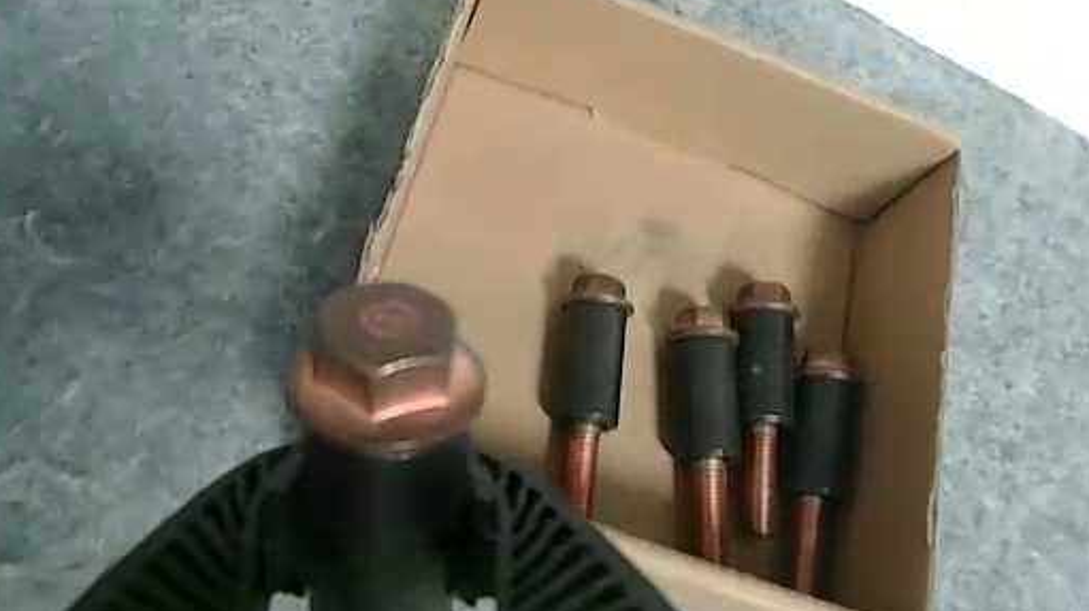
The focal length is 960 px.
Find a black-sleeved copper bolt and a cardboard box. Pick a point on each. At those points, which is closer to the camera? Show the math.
Black-sleeved copper bolt: pixel (764, 314), depth: about 28.7 cm
Cardboard box: pixel (602, 135), depth: about 32.2 cm
Compare the depths: 28.7 < 32.2
Closer to the camera: black-sleeved copper bolt
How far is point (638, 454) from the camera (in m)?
0.280
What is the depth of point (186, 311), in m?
0.269
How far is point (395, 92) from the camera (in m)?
0.314
